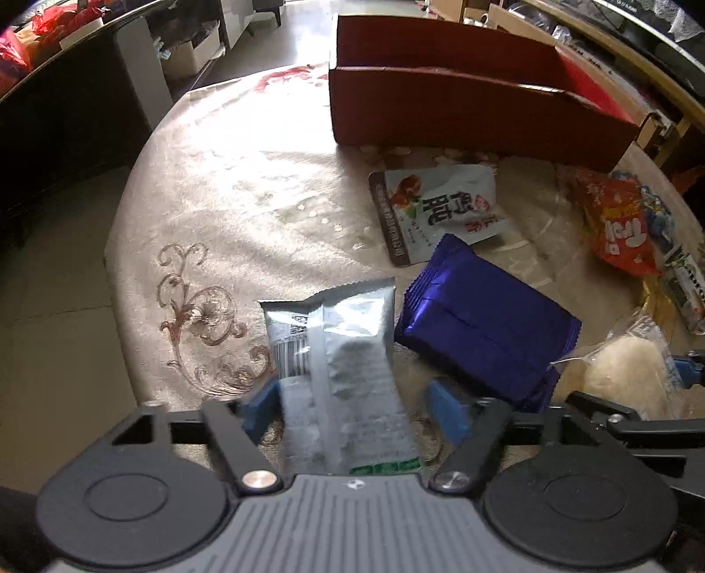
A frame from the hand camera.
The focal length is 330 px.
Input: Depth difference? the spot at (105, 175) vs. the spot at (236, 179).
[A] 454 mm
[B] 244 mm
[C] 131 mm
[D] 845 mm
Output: B
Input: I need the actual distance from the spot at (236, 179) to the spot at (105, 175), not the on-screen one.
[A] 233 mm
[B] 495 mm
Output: B
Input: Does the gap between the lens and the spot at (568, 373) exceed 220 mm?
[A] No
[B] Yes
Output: A
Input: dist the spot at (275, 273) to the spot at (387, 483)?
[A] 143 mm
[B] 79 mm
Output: A
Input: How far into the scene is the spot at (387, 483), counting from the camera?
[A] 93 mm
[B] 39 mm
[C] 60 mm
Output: C
